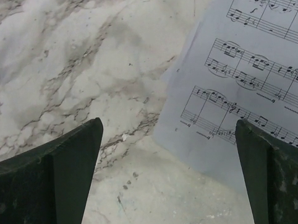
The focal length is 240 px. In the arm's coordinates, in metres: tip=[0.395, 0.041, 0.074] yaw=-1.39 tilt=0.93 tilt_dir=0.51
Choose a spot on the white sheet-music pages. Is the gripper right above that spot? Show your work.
White sheet-music pages: pixel (286, 37)
Going straight down, the gripper lands at: (198, 116)
Offset right in the image ≈ 0.068 m
Offset up in the image ≈ 0.059 m
Image right, in the arm's axes = (cos(yaw), sin(yaw)) = (cos(-1.39), sin(-1.39)) = (0.180, -0.984)
Image up, in the arm's axes = (-sin(yaw), cos(yaw)) = (0.984, 0.180)
Move = offset right × image right + offset up × image up = 0.068 × (0.180, -0.984) + 0.059 × (0.984, 0.180) = (0.070, -0.056) m
Goal = tip + move = (0.395, 0.041) + (0.070, -0.056) = (0.465, -0.015) m
Distance to move = √(0.070² + (-0.056)²) = 0.090 m
Lined up (within 0.02 m)? 0.090 ≥ 0.02, so no
